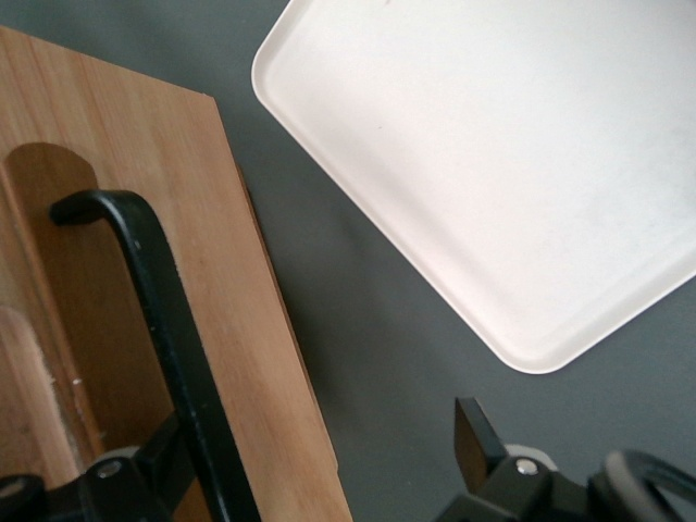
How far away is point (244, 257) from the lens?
0.237m

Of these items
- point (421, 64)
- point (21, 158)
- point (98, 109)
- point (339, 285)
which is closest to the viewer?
point (21, 158)

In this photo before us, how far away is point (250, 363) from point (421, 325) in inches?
8.15

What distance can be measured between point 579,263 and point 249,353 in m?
0.258

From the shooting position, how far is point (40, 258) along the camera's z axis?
13.5 centimetres

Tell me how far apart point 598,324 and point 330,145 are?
0.891ft

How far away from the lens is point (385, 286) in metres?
0.391

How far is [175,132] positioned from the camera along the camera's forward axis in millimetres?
219

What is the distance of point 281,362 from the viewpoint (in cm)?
23.2

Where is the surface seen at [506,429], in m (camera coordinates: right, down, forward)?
(0.135, 0.148, 0.367)

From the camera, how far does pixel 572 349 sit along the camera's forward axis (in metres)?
0.330

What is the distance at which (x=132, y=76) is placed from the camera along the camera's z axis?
7.95 inches

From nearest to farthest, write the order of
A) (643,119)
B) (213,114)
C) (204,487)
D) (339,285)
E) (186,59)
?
(204,487)
(213,114)
(643,119)
(339,285)
(186,59)

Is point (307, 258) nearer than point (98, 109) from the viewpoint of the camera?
No

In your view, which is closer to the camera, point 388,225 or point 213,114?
point 213,114

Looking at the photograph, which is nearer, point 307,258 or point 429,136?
point 429,136

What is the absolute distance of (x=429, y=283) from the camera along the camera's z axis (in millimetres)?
374

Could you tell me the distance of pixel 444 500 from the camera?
1.317ft

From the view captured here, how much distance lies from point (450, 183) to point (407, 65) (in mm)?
106

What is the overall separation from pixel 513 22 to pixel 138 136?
282 millimetres

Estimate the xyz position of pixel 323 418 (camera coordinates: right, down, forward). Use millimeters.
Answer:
(-31, 166, 442)

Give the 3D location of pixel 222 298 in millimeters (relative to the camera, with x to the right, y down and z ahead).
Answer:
(-65, 19, 209)

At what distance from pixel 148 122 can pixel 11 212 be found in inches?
3.42
